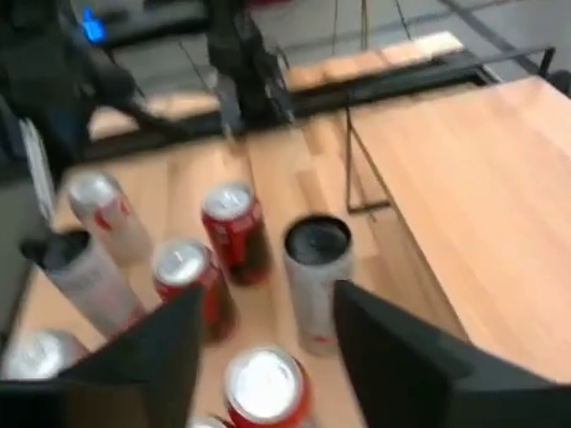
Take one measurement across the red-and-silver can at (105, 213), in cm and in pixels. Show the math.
True span ~ 13.7 cm
Endpoints: (82, 175), (135, 262)
Span in pixels = sqrt((135 - 82)**2 + (262 - 175)**2) = 102 px
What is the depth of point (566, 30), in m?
2.189
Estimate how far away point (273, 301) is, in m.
0.472
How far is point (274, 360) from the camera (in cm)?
30.0
